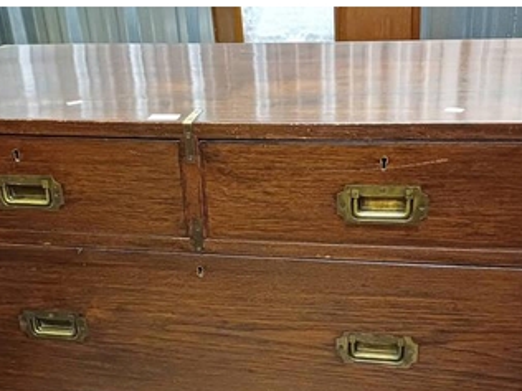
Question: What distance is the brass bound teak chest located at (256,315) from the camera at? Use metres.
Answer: 1.81m

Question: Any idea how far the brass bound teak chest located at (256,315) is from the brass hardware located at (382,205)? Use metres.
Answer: 0.24m

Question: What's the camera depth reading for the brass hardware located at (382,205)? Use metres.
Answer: 1.69m

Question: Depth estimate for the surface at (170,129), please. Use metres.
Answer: 1.70m

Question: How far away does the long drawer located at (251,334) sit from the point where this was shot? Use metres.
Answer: 1.83m

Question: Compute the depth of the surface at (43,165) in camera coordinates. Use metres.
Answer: 1.77m

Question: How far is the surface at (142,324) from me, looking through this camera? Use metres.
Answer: 1.87m

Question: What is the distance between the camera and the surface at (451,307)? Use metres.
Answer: 1.73m

